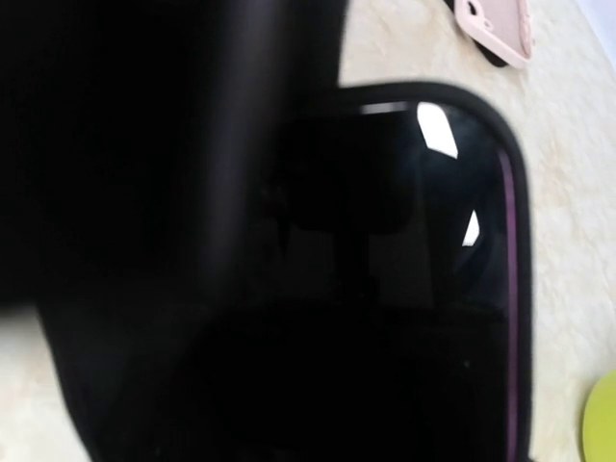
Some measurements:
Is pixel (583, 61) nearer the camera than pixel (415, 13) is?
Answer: No
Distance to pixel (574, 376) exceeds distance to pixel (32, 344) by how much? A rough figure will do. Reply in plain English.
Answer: The depth offset of pixel (574, 376) relative to pixel (32, 344) is 131 mm.
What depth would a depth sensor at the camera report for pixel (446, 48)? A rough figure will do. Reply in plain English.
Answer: The distance between the lens and pixel (446, 48) is 341 mm.
